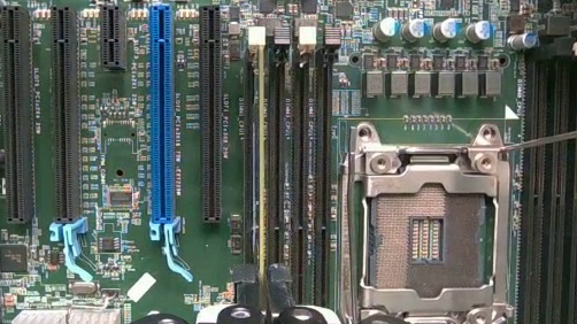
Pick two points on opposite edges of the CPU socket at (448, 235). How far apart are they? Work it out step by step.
Physical size ≈ 7.3 cm
Edge pixels: (350, 234), (508, 236)
Size in the image = √((508 - 350)² + (236 - 234)²) = 158 px
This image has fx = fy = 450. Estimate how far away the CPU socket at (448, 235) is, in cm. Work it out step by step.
Depth = focal length × physical size / size in the image = 450 × 7.3 / 158 = 20.8 cm
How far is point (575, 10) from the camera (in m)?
0.202
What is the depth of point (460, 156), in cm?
20.0
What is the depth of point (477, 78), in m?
0.196
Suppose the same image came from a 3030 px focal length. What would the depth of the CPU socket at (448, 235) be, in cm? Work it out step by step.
Depth = focal length × physical size / size in the image = 3030 × 7.3 / 158 = 140.0 cm
